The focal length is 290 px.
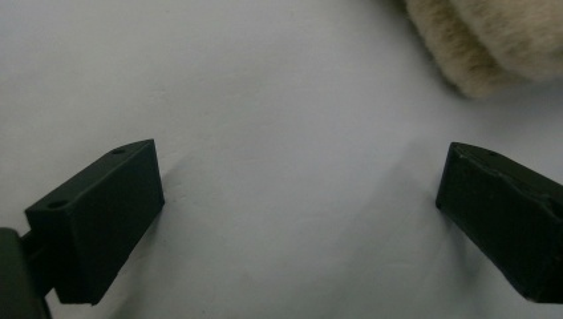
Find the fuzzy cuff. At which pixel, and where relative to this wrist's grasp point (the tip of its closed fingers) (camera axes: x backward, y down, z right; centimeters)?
(487,40), offset (1.7, -4.6, 5.9)

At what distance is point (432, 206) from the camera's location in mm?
97

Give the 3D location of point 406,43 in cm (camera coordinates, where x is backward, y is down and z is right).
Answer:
(-12.8, -5.2, 5.7)

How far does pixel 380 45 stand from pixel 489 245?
0.303ft

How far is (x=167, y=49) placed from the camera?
0.12m

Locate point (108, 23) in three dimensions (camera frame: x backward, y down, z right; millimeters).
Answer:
(-128, -61, -77)

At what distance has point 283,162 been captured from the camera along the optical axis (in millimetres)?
102

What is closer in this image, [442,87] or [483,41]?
[483,41]

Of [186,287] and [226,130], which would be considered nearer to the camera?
[186,287]

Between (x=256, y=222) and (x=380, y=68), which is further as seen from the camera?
(x=380, y=68)

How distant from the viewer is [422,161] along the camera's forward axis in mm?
104

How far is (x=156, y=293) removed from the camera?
83 millimetres

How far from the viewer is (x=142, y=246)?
0.09 meters

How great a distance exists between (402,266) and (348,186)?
0.098ft

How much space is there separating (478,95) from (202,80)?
4.31 inches

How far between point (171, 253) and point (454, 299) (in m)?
0.09

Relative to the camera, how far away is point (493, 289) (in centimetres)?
8.7

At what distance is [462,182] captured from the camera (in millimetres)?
76
